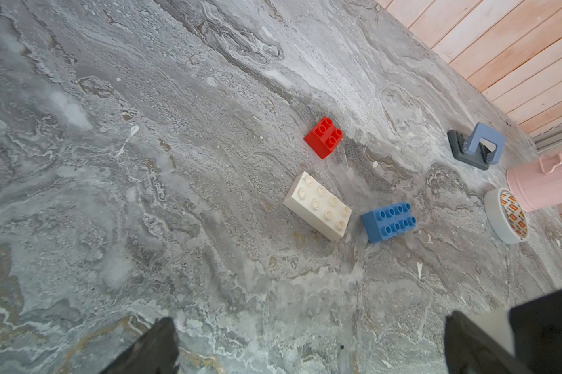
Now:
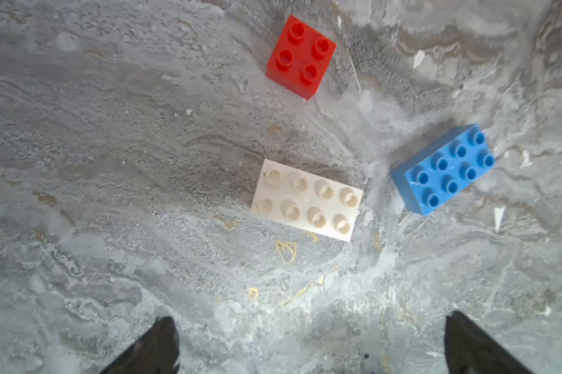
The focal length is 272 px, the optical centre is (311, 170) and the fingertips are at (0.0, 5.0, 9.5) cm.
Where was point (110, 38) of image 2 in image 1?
[232, 89]
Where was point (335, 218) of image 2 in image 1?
[338, 222]
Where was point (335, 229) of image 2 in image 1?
[337, 228]
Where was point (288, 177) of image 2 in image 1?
[316, 186]
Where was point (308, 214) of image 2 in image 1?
[324, 211]
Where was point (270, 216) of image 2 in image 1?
[303, 203]
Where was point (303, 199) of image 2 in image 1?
[322, 202]
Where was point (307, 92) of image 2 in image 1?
[326, 151]
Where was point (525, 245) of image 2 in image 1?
[436, 295]
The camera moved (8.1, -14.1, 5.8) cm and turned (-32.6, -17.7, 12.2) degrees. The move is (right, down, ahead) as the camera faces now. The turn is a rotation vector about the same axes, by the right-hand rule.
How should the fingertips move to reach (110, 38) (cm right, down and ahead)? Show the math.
Same point in image 1: (232, 89)
Lens distortion: small
Without the rotation = (232, 89) rotated by (32.6, 17.7, -12.2) degrees = (265, -109)
Shift in x = 265 − 110 = 155 px
Pixels from centre = 265 − 311 = -46 px
Depth = (focal length × move right − pixels from centre × move ahead) ÷ shift = (272 × 8.1 − (-46) × 5.8) ÷ 155 = (2203.2 − (-266.8)) ÷ 155 = 2470 ÷ 155 = 15.9 cm
Right of the camera ≈ -11.8 cm
Down from the camera ≈ -7.3 cm
From the fingertips = (right, down, depth) − fingertips = (-11.8, -7.3, 15.9) − (0.0, 5.0, 9.5) = (-11.8, -12.3, 6.4) cm
Between the fingers? no
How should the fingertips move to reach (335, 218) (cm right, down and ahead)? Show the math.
Same point in image 1: (338, 222)
Lens distortion: small
Without the rotation = (338, 222) rotated by (32.6, 17.7, -12.2) degrees = (429, 40)
Shift in y = 40 − 218 = -178 px
Pixels from centre = 40 − 170 = -130 px
Depth = (focal length × move down − pixels from centre × move ahead) ÷ shift = (272 × (-14.1) − (-130) × 5.8) ÷ (-178) = (-3835.2 − (-754)) ÷ (-178) = -3081.2 ÷ (-178) = 17.3 cm
Right of the camera ≈ 1.6 cm
Down from the camera ≈ 2.9 cm
From the fingertips = (right, down, depth) − fingertips = (1.6, 2.9, 17.3) − (0.0, 5.0, 9.5) = (1.6, -2.1, 7.8) cm
Between the fingers? no
